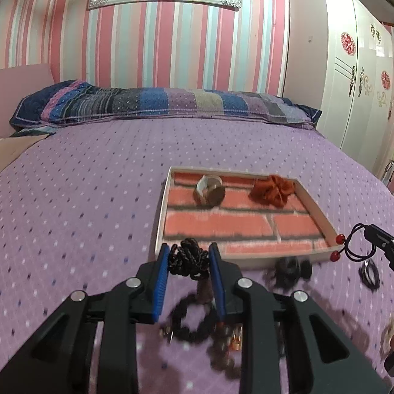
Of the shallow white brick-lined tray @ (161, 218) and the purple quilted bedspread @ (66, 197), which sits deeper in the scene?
The purple quilted bedspread sits farther back.
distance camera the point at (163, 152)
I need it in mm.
568 mm from the camera.
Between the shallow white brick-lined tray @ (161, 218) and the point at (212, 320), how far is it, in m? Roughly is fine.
About 0.17 m, straight-line.
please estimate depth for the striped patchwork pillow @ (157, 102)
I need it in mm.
The striped patchwork pillow @ (157, 102) sits about 947 mm away.
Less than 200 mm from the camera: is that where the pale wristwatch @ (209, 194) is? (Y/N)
N
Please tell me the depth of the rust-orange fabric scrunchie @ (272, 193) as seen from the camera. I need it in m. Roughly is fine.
It's roughly 0.38 m from the lens.
